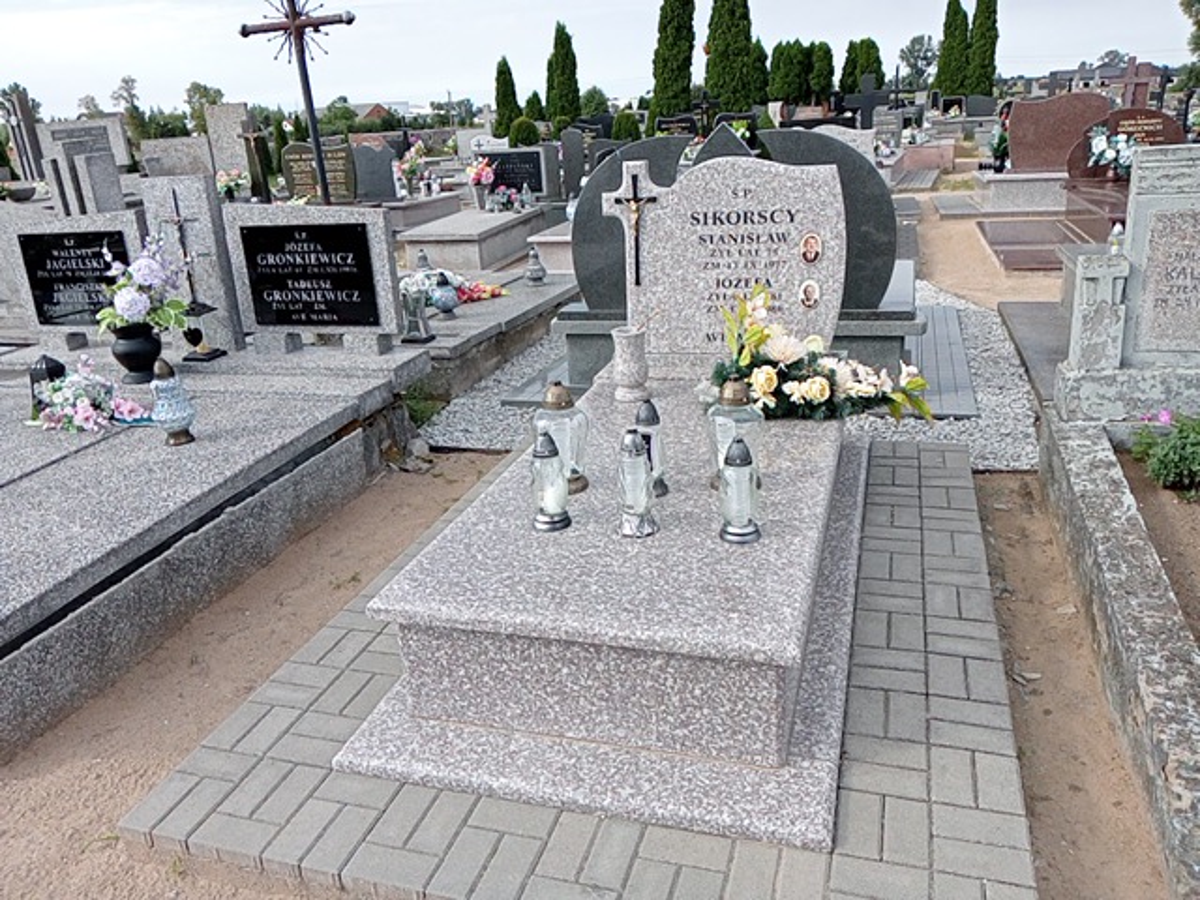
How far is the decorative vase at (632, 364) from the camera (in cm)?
376.2
